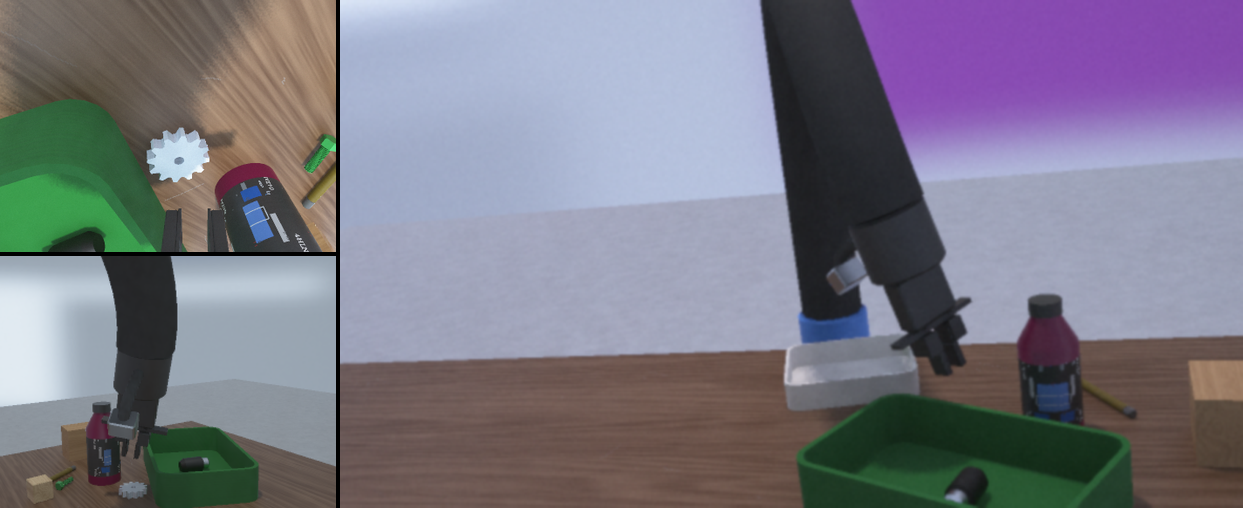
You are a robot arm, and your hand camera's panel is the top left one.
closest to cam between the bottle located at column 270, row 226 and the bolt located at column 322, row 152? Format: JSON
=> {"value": "bottle"}
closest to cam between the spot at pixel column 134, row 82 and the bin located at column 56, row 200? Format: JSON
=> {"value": "spot at pixel column 134, row 82"}
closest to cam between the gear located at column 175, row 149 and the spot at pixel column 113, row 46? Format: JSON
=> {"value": "spot at pixel column 113, row 46"}
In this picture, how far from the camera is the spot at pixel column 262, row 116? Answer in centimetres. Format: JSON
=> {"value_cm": 17.2}
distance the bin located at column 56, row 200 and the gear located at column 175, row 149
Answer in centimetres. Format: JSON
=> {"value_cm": 9.7}
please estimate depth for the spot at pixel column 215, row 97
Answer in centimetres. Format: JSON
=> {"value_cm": 15.8}
